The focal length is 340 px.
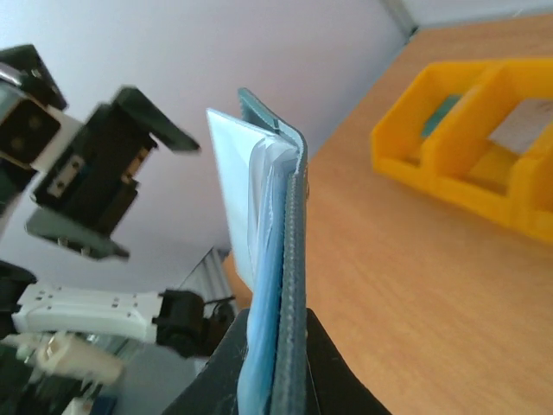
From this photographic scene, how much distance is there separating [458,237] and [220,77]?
1.829 feet

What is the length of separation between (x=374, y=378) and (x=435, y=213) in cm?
22.3

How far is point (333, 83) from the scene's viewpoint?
81.1cm

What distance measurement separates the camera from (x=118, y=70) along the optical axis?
657 mm

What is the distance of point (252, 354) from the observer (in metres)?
0.065

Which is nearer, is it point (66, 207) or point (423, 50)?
point (66, 207)

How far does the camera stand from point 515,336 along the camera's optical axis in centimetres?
31.4

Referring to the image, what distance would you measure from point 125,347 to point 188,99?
672 mm

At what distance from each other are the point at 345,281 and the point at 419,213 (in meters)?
0.144

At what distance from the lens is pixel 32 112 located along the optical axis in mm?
232

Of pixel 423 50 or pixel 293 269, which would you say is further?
pixel 423 50

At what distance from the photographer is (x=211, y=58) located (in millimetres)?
706

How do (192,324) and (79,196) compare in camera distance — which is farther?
(192,324)

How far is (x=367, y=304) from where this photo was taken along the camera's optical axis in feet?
1.478

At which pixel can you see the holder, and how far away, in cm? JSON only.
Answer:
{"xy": [291, 259], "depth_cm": 7.7}

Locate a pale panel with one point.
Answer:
[232,186]

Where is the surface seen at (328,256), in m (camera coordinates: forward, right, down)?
(0.558, 0.090, 0.084)

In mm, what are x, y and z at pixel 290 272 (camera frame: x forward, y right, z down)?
(75, 4, 15)

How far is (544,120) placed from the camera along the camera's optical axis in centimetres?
39.1
